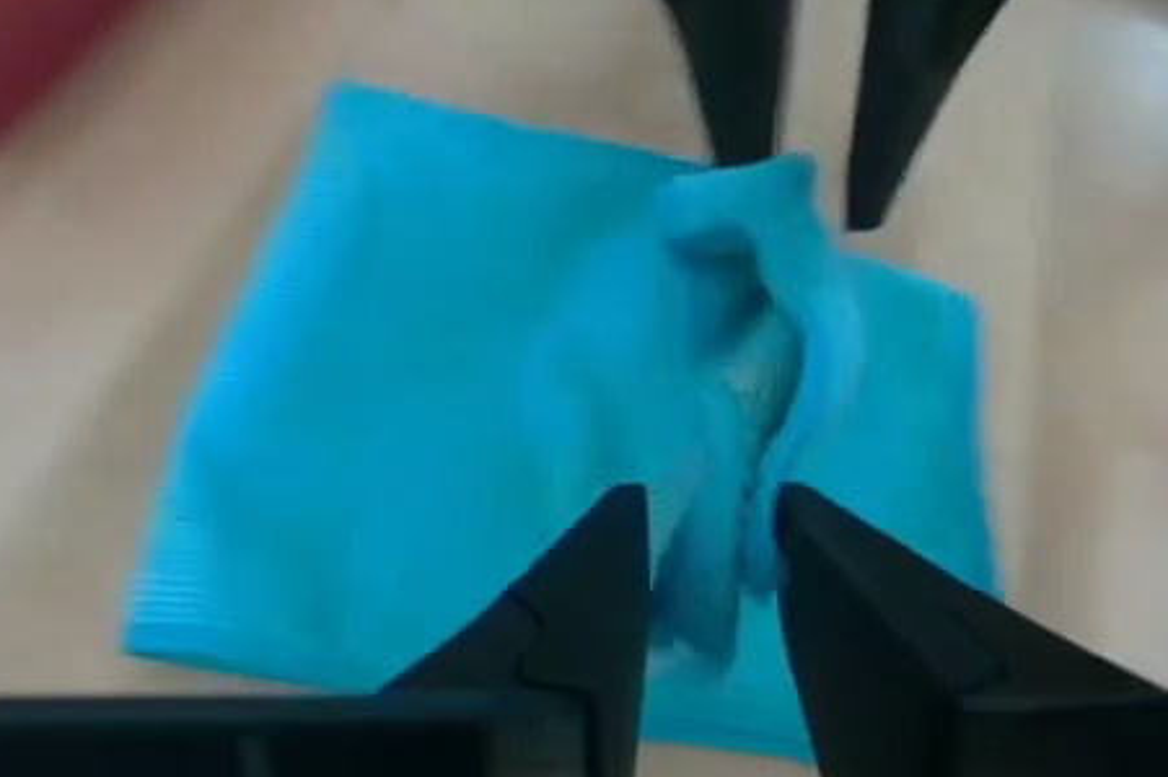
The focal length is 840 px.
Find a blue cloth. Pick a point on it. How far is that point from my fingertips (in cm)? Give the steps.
Where the fingertips would meet: at (716, 527), depth ≈ 11.0 cm
Blue cloth: at (560, 317), depth ≈ 21.8 cm
Ahead = object depth - fingertip depth = 21.8 - 11.0 = 10.8 cm
Right of the fingertips ≈ -3.0 cm
Down from the fingertips ≈ -3.6 cm
Straight-line distance = sqrt(ahead^2 + right^2 + down^2) = sqrt(10.8^2 + (-3.0)^2 + (-3.6)^2) = 11.8 cm
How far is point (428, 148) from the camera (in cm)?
23.1
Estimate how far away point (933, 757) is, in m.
0.06
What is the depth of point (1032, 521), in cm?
23.8
